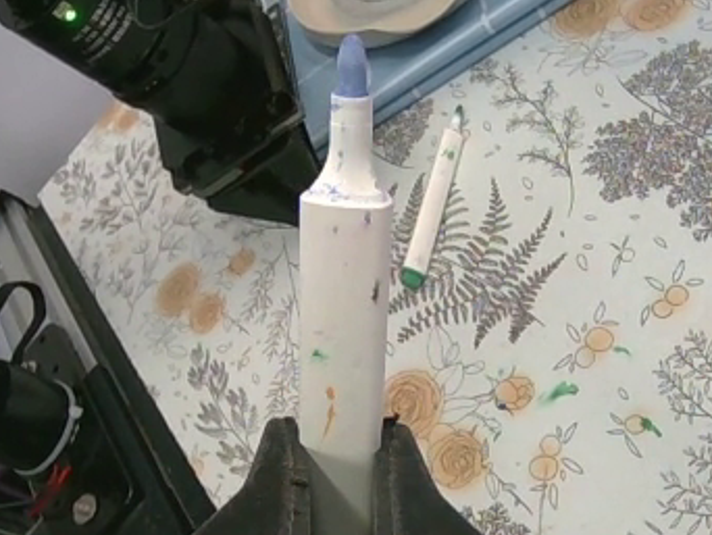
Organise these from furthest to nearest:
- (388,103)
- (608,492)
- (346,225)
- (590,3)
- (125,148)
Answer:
1. (125,148)
2. (388,103)
3. (590,3)
4. (608,492)
5. (346,225)

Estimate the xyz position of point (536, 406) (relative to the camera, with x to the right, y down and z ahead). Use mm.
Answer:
(79, 61, 354)

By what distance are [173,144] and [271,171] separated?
0.172 feet

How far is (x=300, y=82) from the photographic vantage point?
570 mm

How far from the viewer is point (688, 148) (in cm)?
37.3

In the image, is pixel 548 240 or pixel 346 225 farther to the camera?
pixel 548 240

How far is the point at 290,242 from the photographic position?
502 millimetres

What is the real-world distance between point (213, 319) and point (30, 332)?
19.0 cm

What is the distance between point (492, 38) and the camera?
1.546 feet

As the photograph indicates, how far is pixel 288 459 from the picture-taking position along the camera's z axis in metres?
0.119

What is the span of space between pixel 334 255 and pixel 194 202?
1.595ft

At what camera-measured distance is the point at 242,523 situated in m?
0.093

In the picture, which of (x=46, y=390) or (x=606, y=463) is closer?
(x=606, y=463)

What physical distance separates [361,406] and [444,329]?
0.936 feet

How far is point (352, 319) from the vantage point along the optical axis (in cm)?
11.6

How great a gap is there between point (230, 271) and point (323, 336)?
1.352 feet

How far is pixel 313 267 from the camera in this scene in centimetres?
11.4

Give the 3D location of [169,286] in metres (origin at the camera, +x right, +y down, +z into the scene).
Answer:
(-0.126, 0.013, 0.553)

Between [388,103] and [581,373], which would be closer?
[581,373]

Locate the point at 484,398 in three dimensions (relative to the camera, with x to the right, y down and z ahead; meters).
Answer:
(0.059, 0.060, 0.372)

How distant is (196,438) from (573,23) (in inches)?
12.27

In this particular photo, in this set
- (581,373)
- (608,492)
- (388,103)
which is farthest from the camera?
(388,103)

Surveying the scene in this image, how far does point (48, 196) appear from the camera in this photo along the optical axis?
71.9 centimetres
